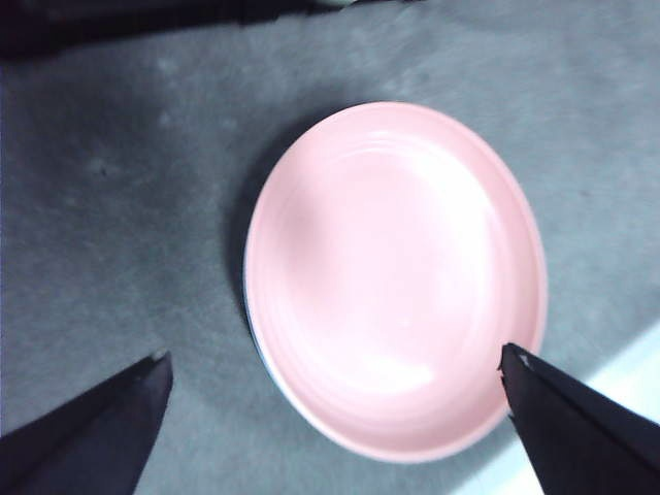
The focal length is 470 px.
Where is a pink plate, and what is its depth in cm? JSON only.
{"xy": [396, 277], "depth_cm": 28.9}
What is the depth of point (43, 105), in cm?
23.4
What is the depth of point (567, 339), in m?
0.350
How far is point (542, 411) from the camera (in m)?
0.100
